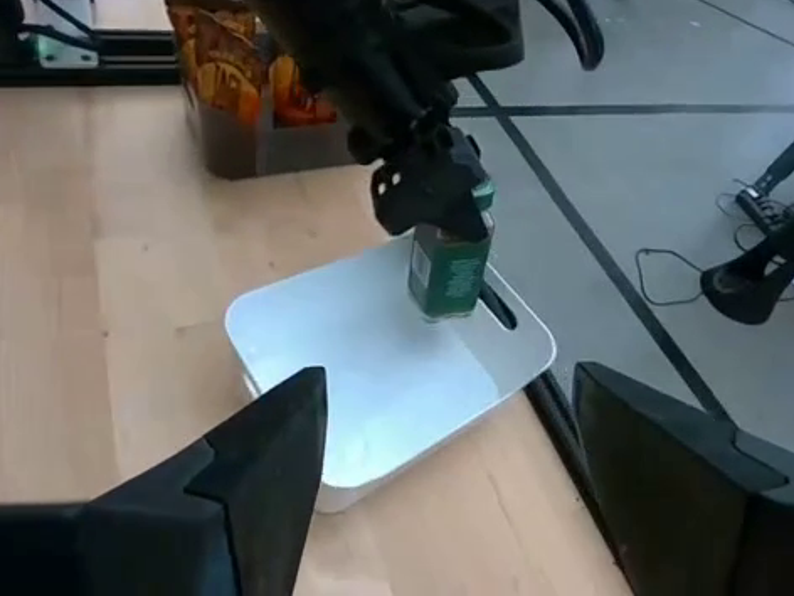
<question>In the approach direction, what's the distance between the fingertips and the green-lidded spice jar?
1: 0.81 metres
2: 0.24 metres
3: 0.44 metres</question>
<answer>2</answer>
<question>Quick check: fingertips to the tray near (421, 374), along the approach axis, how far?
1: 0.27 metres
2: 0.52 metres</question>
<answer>1</answer>
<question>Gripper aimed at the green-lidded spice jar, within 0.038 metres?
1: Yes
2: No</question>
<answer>2</answer>
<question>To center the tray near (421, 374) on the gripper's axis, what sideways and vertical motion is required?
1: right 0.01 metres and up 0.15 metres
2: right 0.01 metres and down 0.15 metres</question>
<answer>2</answer>
